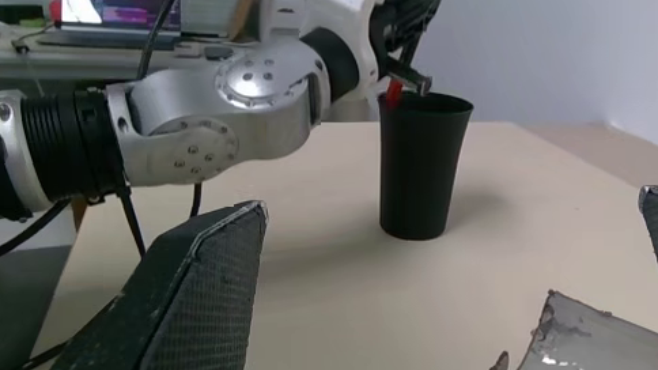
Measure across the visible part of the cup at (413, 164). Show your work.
Real size ≈ 6.1 cm
Opposite edges: (381, 157), (454, 173)
Size in pixels = √((454 − 381)² + (173 − 157)²) = 75 px
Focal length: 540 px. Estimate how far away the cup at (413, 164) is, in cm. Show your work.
Distance = focal length × real size / size in pixels = 540 × 6.1 / 75 = 43.9 cm
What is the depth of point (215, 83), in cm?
30.8
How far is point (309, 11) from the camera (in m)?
0.350
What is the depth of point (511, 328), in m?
0.354
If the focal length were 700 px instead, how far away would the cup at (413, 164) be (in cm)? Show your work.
Distance = focal length × real size / size in pixels = 700 × 6.1 / 75 = 56.9 cm
